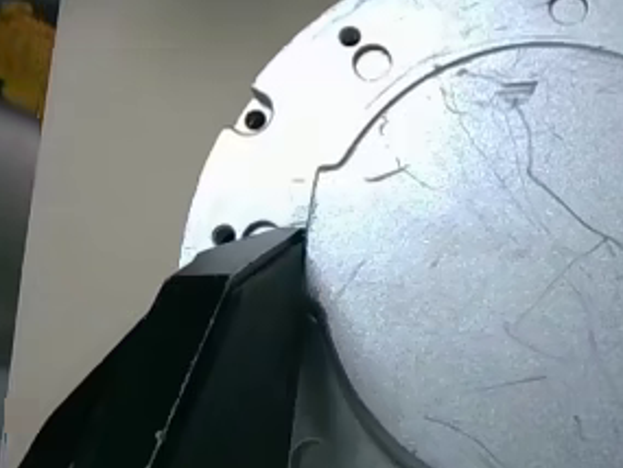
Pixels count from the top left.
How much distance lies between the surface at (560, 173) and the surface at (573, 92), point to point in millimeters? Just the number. 10
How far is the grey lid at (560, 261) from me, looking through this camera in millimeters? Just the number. 91
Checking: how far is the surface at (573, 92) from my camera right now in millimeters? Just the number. 95
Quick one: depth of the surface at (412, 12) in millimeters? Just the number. 104
